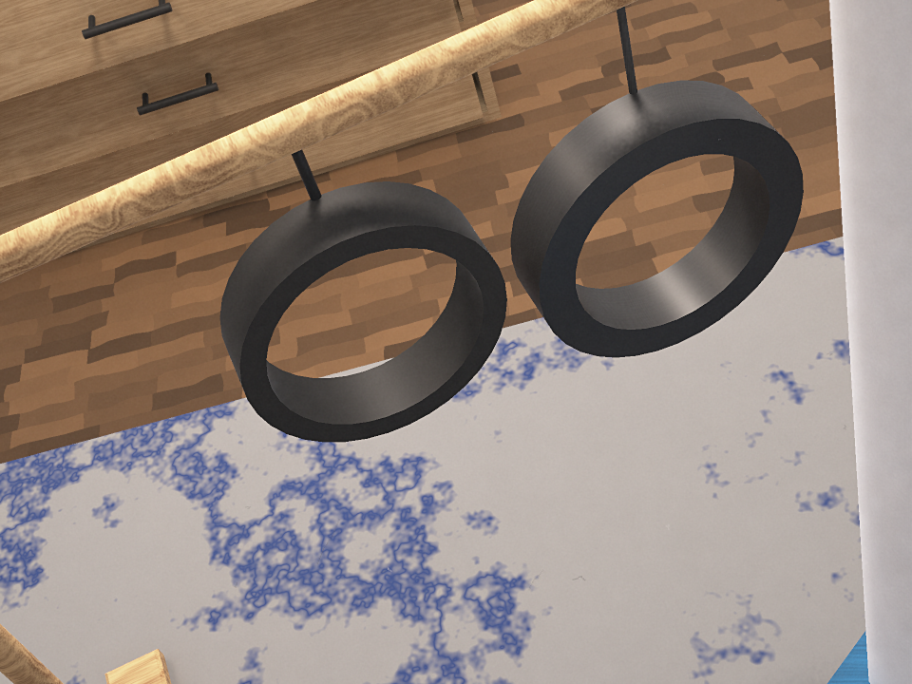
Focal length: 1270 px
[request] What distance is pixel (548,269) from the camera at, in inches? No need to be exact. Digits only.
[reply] 17
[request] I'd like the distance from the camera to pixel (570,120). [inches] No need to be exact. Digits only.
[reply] 71
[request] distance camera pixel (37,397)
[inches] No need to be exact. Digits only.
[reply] 67
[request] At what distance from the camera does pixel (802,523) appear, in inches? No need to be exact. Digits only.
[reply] 25
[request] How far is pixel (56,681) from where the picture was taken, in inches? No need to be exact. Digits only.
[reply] 20
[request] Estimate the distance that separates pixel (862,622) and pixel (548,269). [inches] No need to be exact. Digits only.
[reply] 11
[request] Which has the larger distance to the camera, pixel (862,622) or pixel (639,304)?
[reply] pixel (862,622)
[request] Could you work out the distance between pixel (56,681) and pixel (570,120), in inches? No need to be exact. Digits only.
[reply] 55
